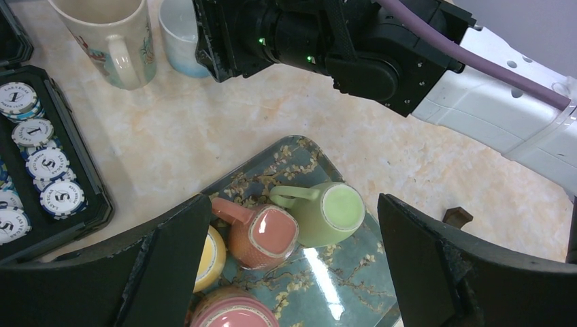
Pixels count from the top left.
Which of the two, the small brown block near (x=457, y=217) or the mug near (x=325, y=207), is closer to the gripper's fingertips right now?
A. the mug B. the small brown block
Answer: A.
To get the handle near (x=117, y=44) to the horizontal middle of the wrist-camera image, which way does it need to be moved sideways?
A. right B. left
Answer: A.
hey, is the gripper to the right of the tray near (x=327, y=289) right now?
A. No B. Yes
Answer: A.
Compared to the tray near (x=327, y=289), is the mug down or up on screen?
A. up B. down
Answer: A.
